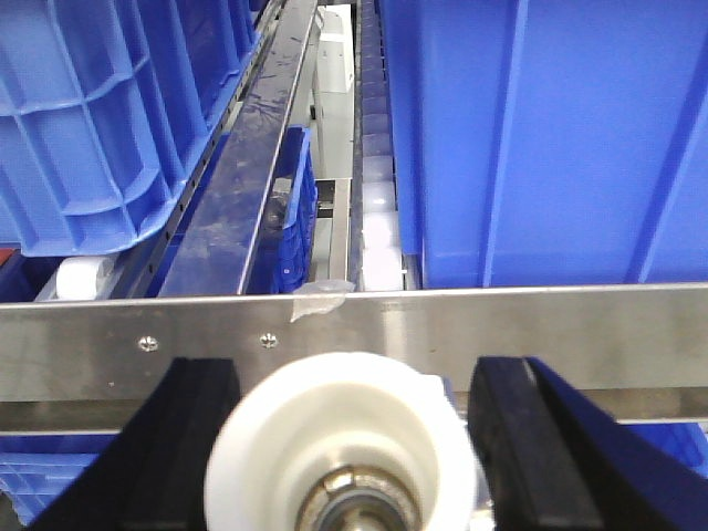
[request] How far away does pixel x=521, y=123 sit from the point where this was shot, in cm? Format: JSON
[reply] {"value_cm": 21.2}
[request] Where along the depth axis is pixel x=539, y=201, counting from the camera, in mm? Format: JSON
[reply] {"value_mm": 233}
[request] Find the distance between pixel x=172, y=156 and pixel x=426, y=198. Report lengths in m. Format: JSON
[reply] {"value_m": 0.169}
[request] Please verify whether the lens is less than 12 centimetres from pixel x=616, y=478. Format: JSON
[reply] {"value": true}
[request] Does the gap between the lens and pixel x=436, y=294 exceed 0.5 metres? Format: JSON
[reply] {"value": false}
